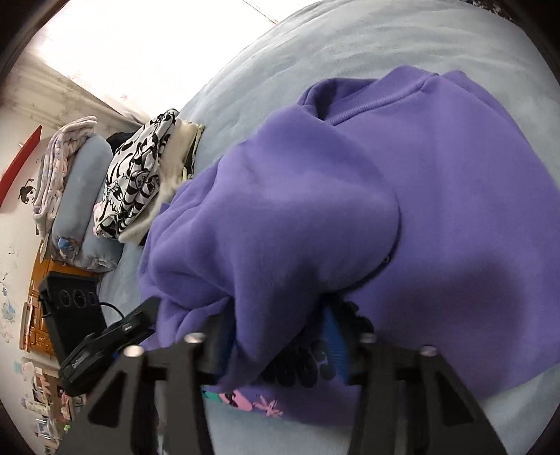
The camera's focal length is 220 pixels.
distance from the purple sweatshirt at (437, 196) to the surface at (144, 233) in cm? Just the number.
56.3
what is the distance from camera to the surface at (144, 233) minus the distance to the purple sweatshirt at (437, 196)
(in cm) Just the number.
35.6
Which of these two is further from the camera: the surface at (435, 146), the surface at (428, 325)?
surface at (435, 146)
